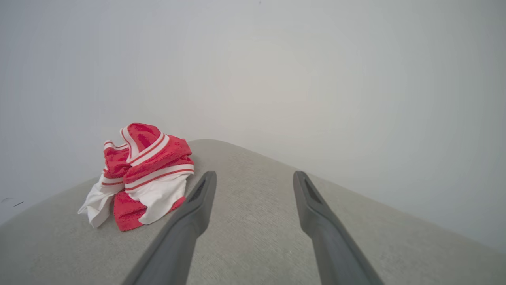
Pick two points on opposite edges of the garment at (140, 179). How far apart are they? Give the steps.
Real size ≈ 16.4 cm
Opposite edges: (121, 231), (160, 130)
Size in the image = √((160 - 121)² + (231 - 130)²) = 108 px
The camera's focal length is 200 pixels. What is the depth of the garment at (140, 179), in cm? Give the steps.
Distance from the camera = focal length × real size / size in the image = 200 × 16.4 / 108 = 30.4 cm
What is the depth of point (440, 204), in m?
0.39
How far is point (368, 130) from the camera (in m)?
0.44
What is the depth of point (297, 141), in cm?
54.8
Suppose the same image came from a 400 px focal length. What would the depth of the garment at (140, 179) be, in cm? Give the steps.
Distance from the camera = focal length × real size / size in the image = 400 × 16.4 / 108 = 60.7 cm
